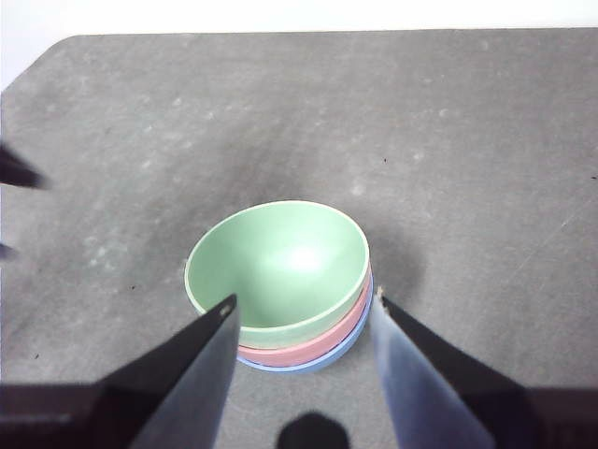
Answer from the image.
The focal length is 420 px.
(1) Depth to the green bowl at 275,263, please. (in cm)
Solution: 42.4
(2) Depth to the spot at 292,166, please. (in cm)
Solution: 55.2
(3) Depth to the spot at 351,142, please. (in cm)
Solution: 55.6
(4) Depth to the spot at 368,187, please. (in cm)
Solution: 50.6
